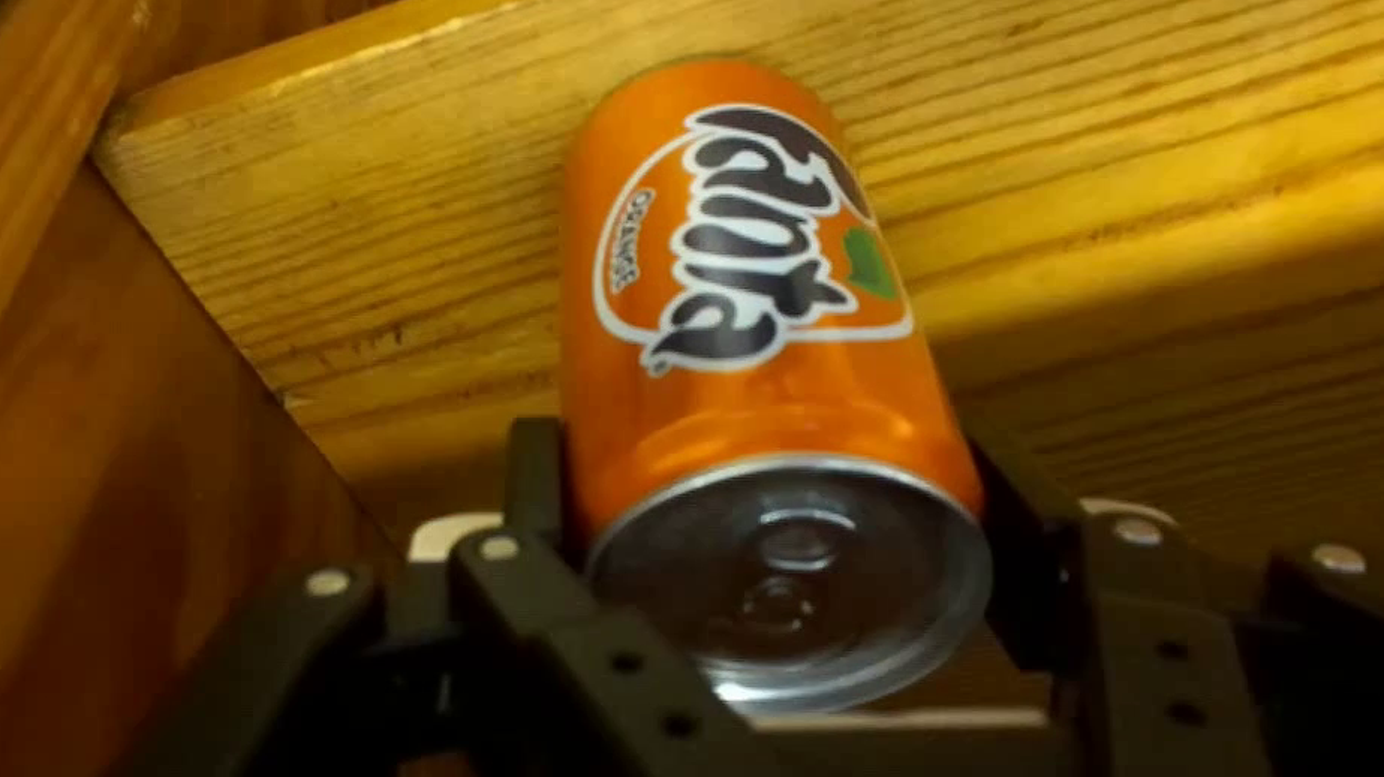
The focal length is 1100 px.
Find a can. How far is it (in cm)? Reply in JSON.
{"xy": [770, 461], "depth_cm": 13.3}
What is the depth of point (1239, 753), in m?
0.083
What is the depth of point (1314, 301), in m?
0.246
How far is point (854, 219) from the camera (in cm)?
17.4
